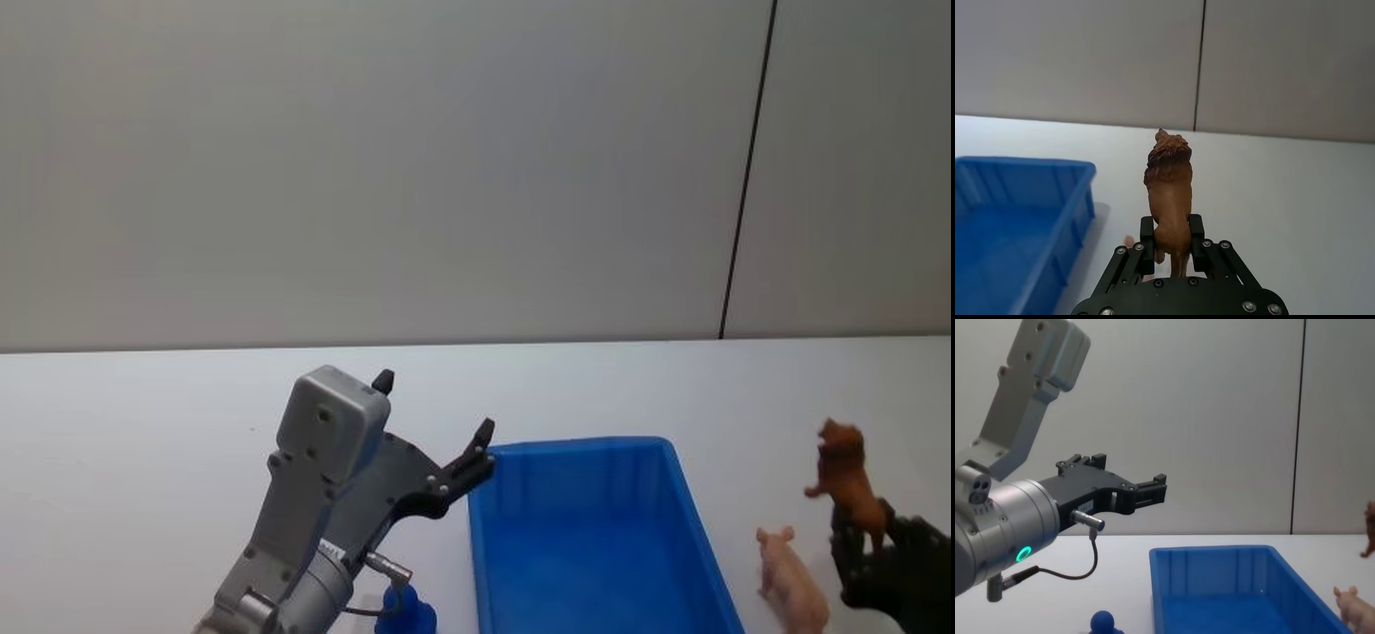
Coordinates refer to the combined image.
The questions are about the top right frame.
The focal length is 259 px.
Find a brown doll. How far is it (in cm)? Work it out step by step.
Pixel: (1168, 184)
Opposite edges: (1149, 203), (1191, 203)
Size in pixels = 1191 - 1149 = 42 px
True size ~ 2.8 cm
Distance from the camera = focal length * true size / size in pixels = 259 * 2.8 / 42 = 17.3 cm
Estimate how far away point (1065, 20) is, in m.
0.461
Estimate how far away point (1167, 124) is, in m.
0.547
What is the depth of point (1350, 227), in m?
0.327
